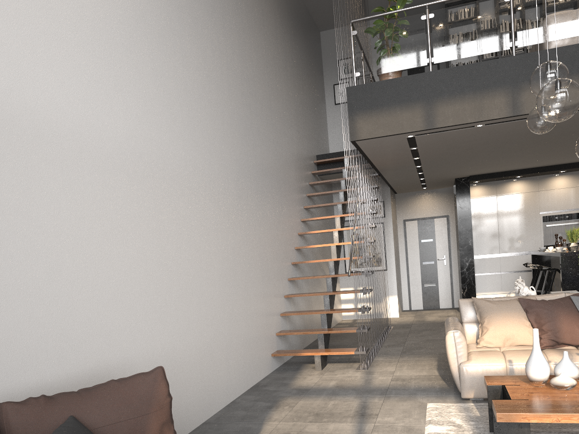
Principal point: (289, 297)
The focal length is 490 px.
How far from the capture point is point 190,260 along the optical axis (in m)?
4.33

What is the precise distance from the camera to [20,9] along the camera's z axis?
2676 mm

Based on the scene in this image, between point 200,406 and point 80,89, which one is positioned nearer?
point 80,89

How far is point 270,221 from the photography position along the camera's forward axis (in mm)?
6435

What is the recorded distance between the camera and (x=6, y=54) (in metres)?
2.57

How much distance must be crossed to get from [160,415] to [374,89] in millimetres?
4537

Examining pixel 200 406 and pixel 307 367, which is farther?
pixel 307 367

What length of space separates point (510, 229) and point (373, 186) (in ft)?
11.1

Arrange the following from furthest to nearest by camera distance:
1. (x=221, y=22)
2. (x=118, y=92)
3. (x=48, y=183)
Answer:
(x=221, y=22)
(x=118, y=92)
(x=48, y=183)

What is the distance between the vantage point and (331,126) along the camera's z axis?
10240 millimetres

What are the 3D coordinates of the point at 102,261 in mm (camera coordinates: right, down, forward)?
(-1210, -230, 3195)

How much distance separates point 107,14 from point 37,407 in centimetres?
276

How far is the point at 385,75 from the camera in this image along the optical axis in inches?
226

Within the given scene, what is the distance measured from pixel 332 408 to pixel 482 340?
1.56m

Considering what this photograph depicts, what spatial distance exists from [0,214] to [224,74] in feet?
11.5

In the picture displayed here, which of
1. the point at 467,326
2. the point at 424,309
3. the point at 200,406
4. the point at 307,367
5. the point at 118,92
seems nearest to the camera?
the point at 118,92

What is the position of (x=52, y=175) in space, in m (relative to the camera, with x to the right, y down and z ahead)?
(-1.35, -0.70, 2.83)

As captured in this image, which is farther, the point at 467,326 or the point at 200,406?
the point at 467,326

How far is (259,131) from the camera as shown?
20.5 ft

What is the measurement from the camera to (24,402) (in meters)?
2.04

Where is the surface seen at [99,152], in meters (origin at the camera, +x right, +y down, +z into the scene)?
(-1.24, -0.95, 3.24)

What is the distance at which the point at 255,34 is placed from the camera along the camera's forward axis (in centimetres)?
630

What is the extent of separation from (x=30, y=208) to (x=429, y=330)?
268 inches
